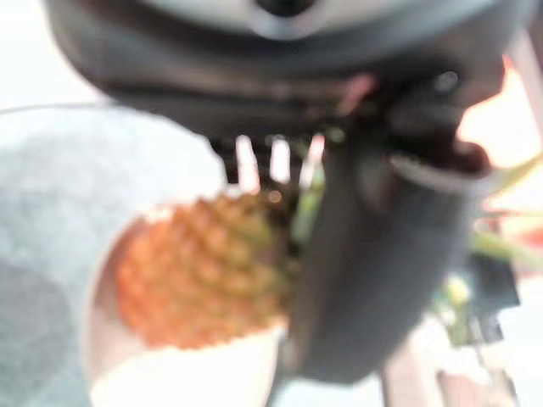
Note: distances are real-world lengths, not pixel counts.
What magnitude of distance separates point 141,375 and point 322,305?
4.25 inches

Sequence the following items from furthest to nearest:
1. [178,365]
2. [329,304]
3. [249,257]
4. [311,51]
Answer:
[178,365] → [249,257] → [329,304] → [311,51]

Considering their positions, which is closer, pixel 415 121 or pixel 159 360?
pixel 415 121

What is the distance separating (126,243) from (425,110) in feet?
0.425

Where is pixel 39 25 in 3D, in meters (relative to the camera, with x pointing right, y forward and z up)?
(-0.378, 0.386, 0.290)

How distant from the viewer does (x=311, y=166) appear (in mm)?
108

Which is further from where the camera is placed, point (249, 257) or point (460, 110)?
point (249, 257)

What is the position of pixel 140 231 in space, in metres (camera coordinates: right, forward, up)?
(-0.067, 0.121, -0.009)

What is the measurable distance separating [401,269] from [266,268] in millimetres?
56

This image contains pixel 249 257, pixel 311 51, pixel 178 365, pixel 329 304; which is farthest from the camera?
pixel 178 365

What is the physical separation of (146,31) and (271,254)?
7.7 cm

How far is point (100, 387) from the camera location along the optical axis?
0.107 meters

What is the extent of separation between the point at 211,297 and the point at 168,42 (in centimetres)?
8.9

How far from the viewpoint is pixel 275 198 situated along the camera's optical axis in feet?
0.374

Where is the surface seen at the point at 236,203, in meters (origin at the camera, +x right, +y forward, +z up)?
(-0.020, 0.107, 0.004)

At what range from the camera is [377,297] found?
0.203ft

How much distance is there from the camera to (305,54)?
0.044 meters

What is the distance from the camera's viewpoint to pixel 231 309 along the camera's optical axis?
0.349 ft

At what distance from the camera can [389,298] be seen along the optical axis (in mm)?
62

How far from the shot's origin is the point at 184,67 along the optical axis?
47mm

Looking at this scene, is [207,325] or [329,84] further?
[207,325]

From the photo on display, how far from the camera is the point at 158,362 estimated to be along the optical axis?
13.1 centimetres

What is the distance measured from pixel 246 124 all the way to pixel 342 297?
50 millimetres
